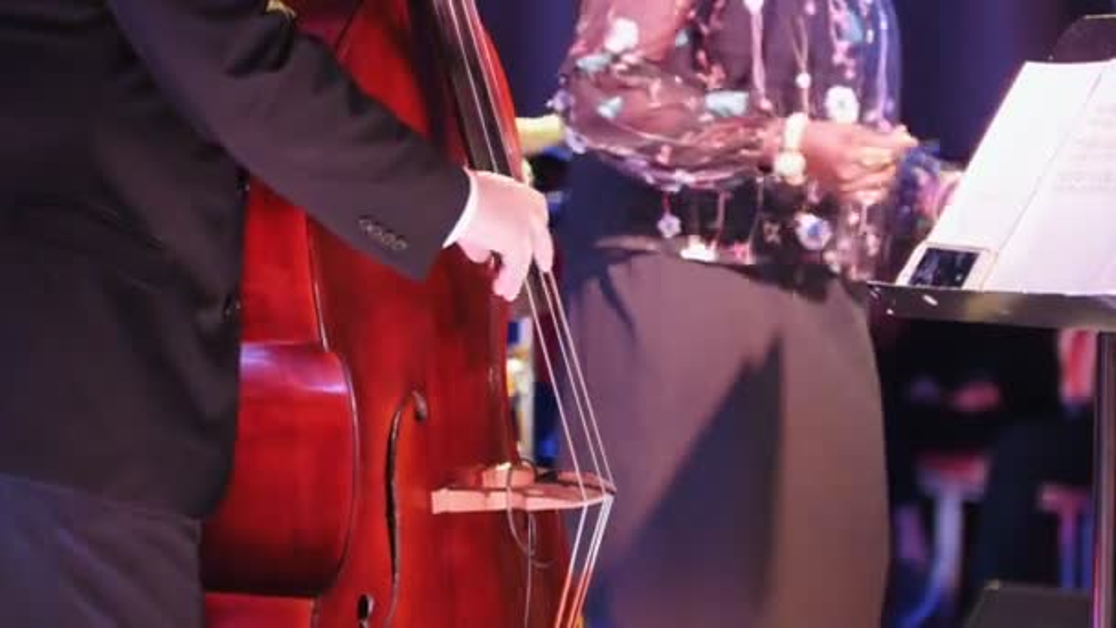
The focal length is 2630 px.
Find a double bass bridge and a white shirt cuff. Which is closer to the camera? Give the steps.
Double bass bridge: at (520, 491), depth ≈ 278.2 cm
White shirt cuff: at (465, 213), depth ≈ 239.8 cm
Depths: 239.8 < 278.2
Closer to the camera: white shirt cuff
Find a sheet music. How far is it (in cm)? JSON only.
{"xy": [1015, 153], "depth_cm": 272.1}
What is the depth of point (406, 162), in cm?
235.1
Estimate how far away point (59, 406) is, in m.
2.245
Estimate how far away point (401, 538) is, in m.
2.631
